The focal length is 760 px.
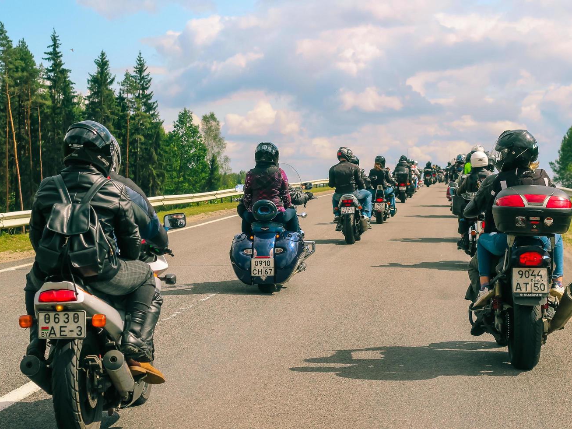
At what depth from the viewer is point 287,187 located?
10360 millimetres

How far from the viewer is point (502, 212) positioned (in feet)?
19.3

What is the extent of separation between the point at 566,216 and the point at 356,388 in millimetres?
2099

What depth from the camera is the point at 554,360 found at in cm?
634

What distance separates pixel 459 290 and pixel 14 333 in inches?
224

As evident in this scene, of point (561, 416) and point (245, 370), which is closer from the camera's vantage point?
point (561, 416)

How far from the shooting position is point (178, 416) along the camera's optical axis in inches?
191

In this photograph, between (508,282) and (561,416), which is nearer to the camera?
(561,416)

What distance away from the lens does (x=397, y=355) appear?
21.4 feet

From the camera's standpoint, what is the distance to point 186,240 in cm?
1671

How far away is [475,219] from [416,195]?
97.1ft

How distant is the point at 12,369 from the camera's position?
6.07 m

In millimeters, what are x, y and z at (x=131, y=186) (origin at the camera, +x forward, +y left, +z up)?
(4860, 991, 178)

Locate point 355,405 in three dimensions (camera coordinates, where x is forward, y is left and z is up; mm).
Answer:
(5065, -464, -1283)

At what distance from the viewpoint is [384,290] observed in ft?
33.1

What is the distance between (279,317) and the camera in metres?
8.25

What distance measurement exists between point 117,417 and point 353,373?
1924 mm

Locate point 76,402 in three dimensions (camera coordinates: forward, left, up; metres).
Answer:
(3.97, 1.10, -0.99)

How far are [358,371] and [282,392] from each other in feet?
2.81

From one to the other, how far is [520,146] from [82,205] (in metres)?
3.87

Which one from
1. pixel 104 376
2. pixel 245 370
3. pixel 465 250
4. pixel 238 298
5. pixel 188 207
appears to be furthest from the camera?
pixel 188 207

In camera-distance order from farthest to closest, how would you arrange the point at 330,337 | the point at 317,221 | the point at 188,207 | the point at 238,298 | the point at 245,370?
the point at 188,207 > the point at 317,221 > the point at 238,298 > the point at 330,337 > the point at 245,370

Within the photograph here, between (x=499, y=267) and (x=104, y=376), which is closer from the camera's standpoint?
(x=104, y=376)
